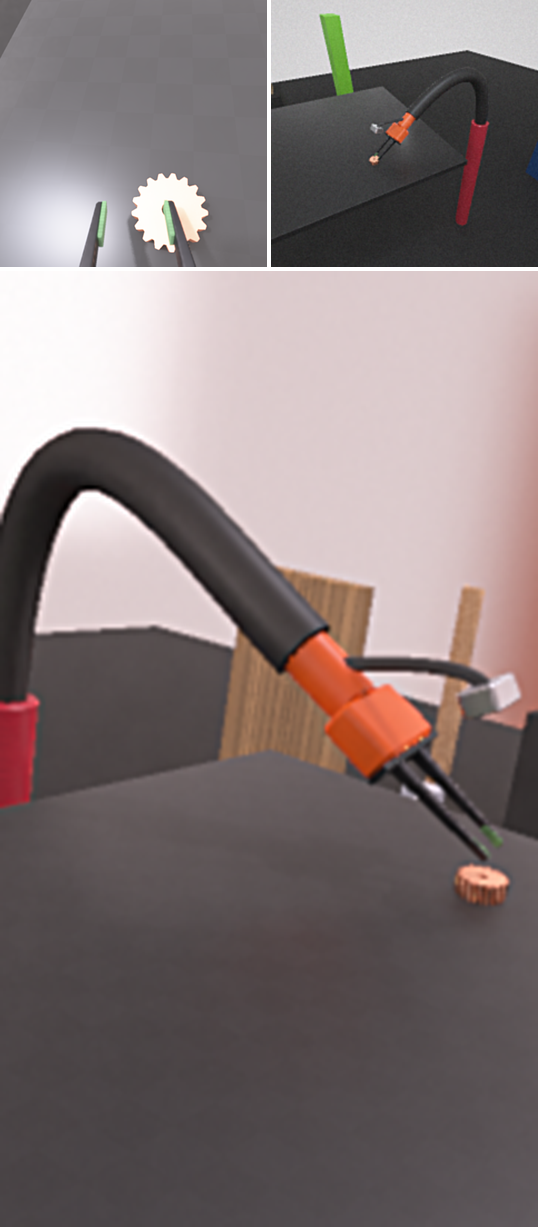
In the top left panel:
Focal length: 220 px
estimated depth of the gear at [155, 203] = 136 millimetres.
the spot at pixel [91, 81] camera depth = 211 millimetres.
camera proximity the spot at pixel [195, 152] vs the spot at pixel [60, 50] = The spot at pixel [195, 152].
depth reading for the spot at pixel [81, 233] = 148 millimetres.
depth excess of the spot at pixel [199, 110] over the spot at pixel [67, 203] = 24 millimetres.
